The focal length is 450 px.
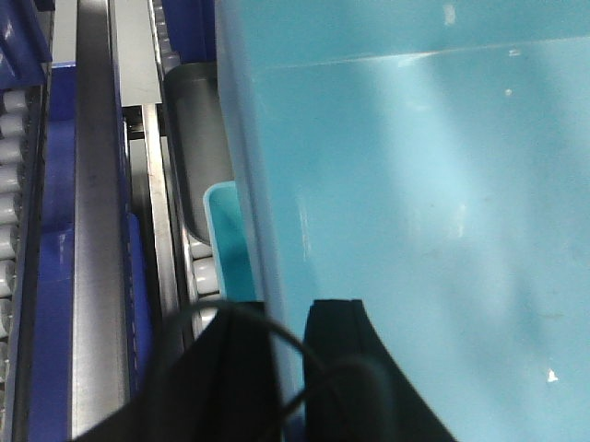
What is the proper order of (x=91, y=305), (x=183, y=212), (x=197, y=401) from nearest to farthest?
(x=197, y=401) < (x=91, y=305) < (x=183, y=212)

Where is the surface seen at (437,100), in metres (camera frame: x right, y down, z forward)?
(0.074, -0.049, 0.222)

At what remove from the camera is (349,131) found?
21.9 centimetres

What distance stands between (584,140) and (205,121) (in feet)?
1.243

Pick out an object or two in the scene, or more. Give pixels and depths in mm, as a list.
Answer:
- steel rail (96,231): 376 mm

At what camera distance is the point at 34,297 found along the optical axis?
40.7 centimetres

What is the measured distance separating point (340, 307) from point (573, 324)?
0.553 feet

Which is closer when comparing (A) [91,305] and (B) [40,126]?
(A) [91,305]

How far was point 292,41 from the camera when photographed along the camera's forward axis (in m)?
0.219

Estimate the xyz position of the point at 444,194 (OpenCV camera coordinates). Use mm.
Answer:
(75, -3, 214)

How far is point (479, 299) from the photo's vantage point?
21.2 cm

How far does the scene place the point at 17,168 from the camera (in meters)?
0.458

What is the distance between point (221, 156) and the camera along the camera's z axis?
51.1 cm

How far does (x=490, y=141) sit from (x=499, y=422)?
128 mm

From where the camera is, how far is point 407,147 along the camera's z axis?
0.712 ft

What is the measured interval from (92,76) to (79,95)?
32 mm

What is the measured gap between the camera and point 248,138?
14.1cm

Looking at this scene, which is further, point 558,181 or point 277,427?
point 558,181
